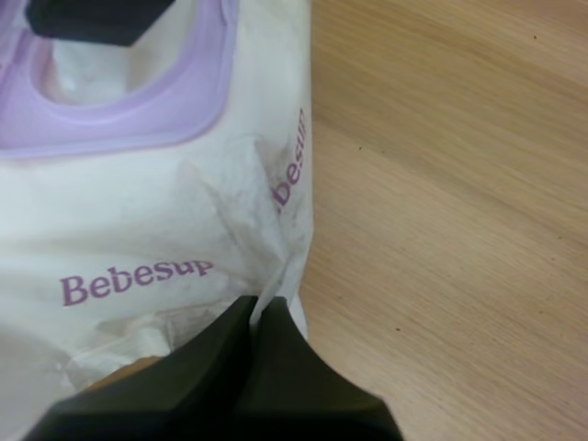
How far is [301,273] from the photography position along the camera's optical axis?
0.157 metres

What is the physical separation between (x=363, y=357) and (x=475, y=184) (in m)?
0.106

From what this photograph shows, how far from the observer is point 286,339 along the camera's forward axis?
91mm

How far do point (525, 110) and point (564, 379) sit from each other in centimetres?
14.5

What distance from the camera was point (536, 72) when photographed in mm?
220

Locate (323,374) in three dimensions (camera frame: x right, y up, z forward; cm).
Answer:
(0.5, -3.1, 7.2)

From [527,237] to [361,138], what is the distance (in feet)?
0.313

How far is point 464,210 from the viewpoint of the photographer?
17.6 centimetres

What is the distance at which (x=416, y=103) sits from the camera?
20.3 centimetres

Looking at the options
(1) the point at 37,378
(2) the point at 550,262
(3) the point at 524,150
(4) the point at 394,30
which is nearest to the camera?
(1) the point at 37,378

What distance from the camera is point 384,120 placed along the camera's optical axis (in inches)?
7.74

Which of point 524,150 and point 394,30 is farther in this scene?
point 394,30

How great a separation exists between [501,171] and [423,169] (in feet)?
0.140

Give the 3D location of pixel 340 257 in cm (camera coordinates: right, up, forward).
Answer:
(1.8, -1.7, 16.2)

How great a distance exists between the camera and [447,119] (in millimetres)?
200

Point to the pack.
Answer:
[138,231]

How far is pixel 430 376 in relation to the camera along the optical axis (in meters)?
0.143

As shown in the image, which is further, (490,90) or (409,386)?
(490,90)
